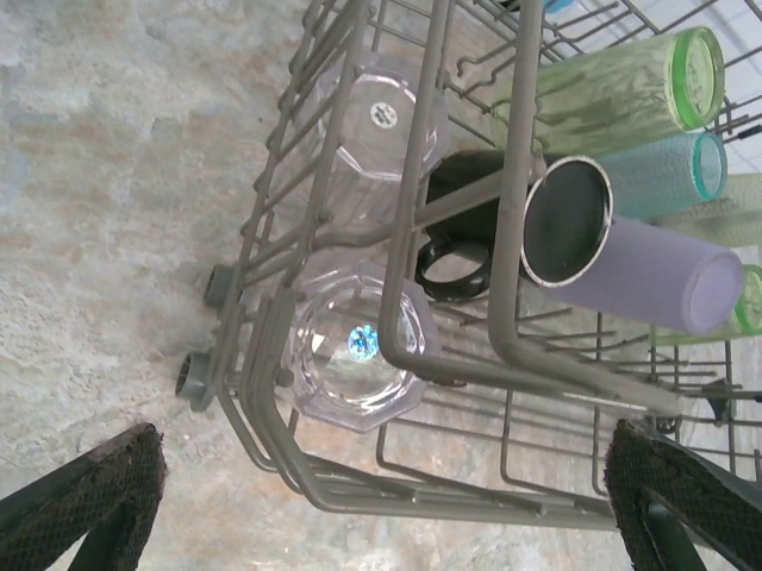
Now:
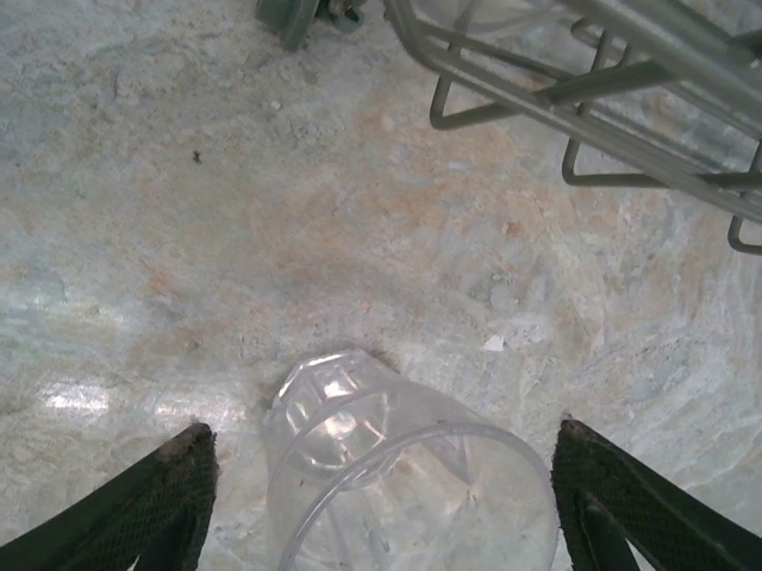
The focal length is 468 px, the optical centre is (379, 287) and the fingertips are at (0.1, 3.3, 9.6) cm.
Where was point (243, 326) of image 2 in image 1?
out of view
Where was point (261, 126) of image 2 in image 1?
[176, 453]
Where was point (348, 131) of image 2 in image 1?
[236, 445]
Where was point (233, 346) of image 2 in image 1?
out of view
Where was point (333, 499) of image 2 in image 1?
out of view
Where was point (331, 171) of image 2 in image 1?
[225, 474]
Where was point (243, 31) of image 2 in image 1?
[166, 396]
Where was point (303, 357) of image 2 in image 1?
out of view
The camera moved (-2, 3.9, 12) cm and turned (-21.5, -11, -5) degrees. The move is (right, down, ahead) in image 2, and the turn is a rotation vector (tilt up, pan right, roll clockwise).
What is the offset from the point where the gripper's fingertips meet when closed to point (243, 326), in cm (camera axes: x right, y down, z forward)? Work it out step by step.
Same point in image 1: out of view, so can't triangulate
Depth by eye ≈ 18.2 cm
Right of the camera = (x - centre x) × depth / focal length = (243 - 379) × 18.2 / 468 = -5.3 cm
Down from the camera = (y - centre y) × depth / focal length = (326 - 287) × 18.2 / 468 = 1.5 cm
Offset = (right, down, depth) - fingertips = (-5.3, 1.5, 18.2) - (0.1, 3.3, 9.6) = (-5.4, -1.8, 8.6) cm
Between the fingers? no
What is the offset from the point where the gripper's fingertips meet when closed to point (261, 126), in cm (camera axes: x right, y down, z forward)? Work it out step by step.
Same point in image 1: (176, 453)
Lens distortion: small
With the camera's turn undone = (176, 453) rotated by (21.5, 11, 5) degrees = (279, 254)
Parallax in y = 254 - 126 = 128 px
Pixels from centre = 254 - 287 = -33 px
Depth = (focal length × move down - pixels from centre × move ahead) / parallax = (468 × 3.9 - (-33) × 12) / 128 = (1825.2 - (-396)) / 128 = 2221.2 / 128 = 17.4 cm
Right of the camera = (x - centre x) × depth / focal length = (261 - 379) × 17.4 / 468 = -4.4 cm
Down from the camera = (y - centre y) × depth / focal length = (126 - 287) × 17.4 / 468 = -6.0 cm
Offset = (right, down, depth) - fingertips = (-4.4, -6.0, 17.4) - (0.1, 3.3, 9.6) = (-4.5, -9.3, 7.8) cm
Between the fingers? no
